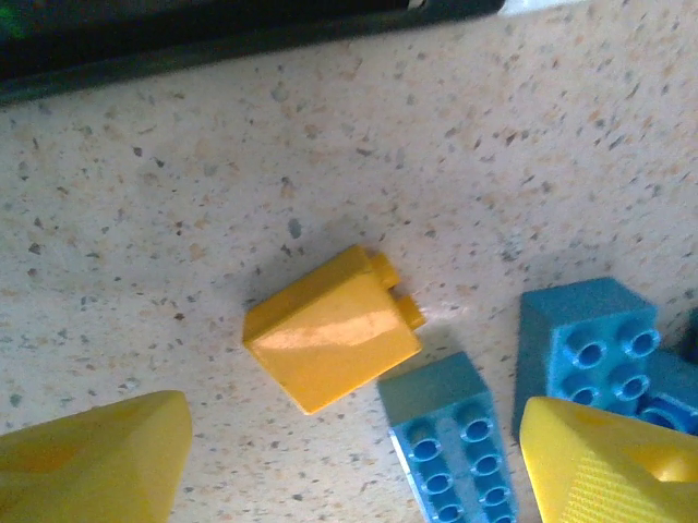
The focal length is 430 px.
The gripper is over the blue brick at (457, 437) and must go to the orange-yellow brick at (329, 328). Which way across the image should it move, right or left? Left.
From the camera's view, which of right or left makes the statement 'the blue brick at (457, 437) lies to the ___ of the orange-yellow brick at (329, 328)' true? Right.
